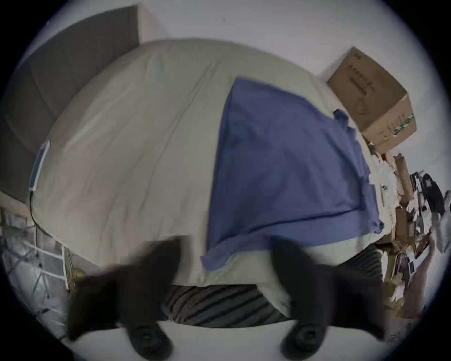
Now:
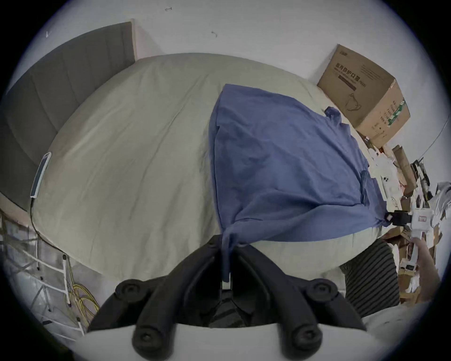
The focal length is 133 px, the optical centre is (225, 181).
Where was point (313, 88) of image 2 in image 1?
[323, 87]
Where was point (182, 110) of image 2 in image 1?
[192, 102]
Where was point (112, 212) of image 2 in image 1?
[119, 210]
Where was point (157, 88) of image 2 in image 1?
[164, 76]
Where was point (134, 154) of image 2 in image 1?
[142, 148]
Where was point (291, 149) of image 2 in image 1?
[299, 152]
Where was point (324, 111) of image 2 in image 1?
[333, 113]
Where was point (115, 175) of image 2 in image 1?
[121, 170]
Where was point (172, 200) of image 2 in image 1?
[182, 199]
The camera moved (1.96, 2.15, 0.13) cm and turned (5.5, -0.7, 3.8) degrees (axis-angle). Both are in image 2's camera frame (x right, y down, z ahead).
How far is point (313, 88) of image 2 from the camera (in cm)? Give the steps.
Match in image 1: (323, 87)
Lens distortion: too large to triangulate
Depth by eye: about 66.2 cm
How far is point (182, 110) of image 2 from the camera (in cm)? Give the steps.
Match in image 1: (192, 102)
Lens distortion: too large to triangulate
Depth by eye: about 28.0 cm
